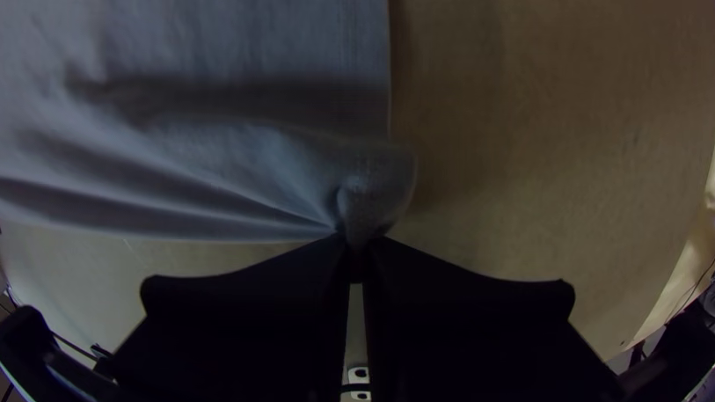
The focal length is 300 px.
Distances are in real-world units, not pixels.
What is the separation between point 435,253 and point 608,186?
0.337ft

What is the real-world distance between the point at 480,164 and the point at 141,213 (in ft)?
0.506

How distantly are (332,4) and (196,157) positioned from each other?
0.243 feet

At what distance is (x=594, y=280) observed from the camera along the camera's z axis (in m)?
0.153

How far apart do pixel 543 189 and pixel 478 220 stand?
3.5cm

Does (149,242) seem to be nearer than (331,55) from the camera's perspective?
No

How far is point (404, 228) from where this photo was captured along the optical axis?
0.128 meters

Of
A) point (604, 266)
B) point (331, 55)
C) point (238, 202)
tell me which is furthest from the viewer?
point (604, 266)

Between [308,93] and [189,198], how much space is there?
67 mm

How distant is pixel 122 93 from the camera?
0.092m

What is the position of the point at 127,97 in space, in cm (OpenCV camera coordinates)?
(-9.6, -3.9, 9.2)

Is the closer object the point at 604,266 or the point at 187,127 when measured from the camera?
the point at 187,127

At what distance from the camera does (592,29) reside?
0.086m

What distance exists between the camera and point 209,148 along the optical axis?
101mm

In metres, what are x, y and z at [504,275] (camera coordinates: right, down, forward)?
(0.077, 0.042, 0.144)

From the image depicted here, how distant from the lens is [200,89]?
9.6 cm

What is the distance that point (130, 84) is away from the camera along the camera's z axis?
3.61 inches

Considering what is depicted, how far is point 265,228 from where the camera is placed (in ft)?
0.388

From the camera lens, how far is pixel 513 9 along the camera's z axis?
86 millimetres

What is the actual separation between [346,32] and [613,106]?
0.425 feet

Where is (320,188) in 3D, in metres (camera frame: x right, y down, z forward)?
(-0.013, -0.004, 0.105)

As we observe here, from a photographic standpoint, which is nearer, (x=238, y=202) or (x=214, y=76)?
(x=214, y=76)

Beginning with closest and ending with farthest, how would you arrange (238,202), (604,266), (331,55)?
(331,55) < (238,202) < (604,266)
